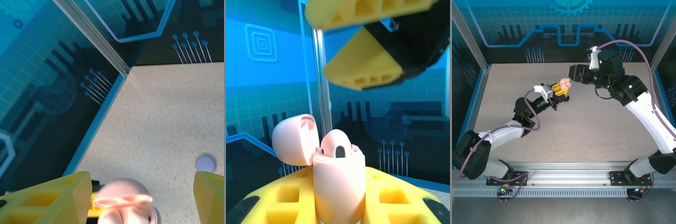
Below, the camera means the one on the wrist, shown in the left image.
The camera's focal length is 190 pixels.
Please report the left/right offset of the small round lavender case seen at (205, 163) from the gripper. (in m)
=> 0.161 to the right
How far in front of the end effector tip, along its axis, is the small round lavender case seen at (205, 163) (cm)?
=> 28.9
